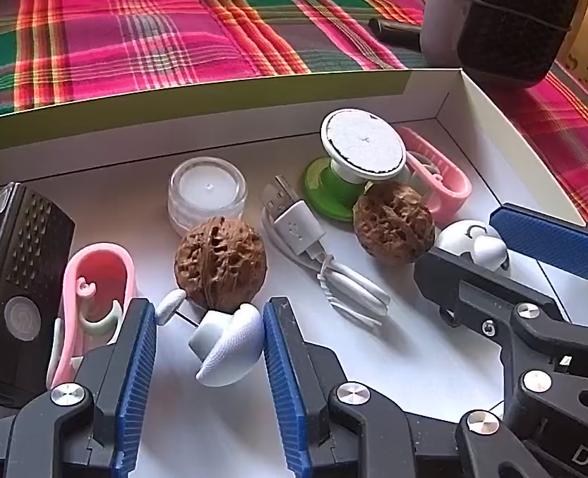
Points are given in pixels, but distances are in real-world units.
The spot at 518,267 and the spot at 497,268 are 41 mm apart.
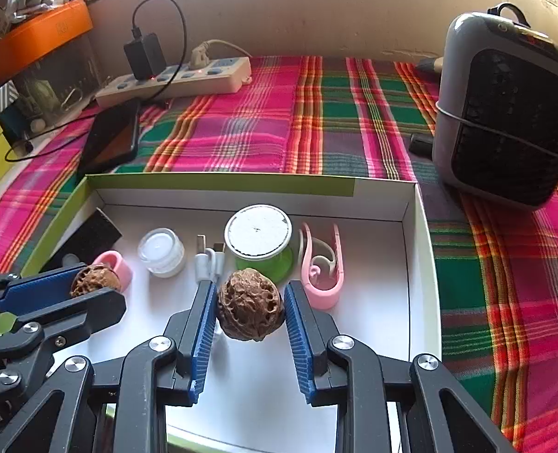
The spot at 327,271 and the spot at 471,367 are 100 mm apart.
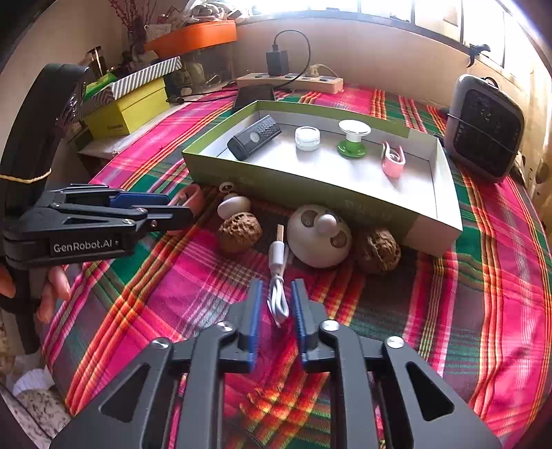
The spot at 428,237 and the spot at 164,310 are 192 mm apart.
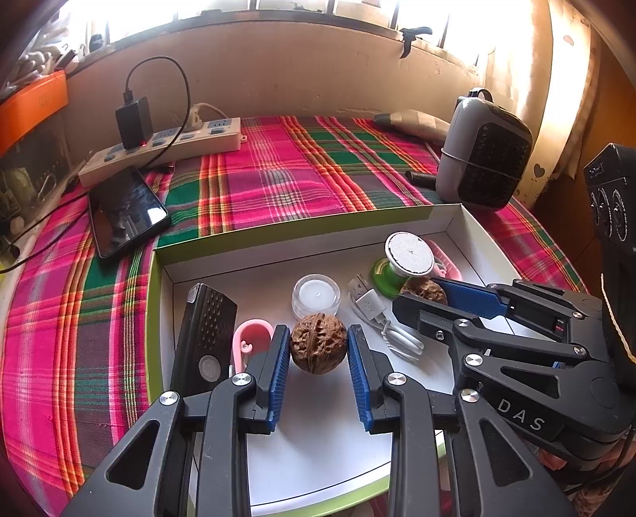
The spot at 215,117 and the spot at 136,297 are 338 mm apart.
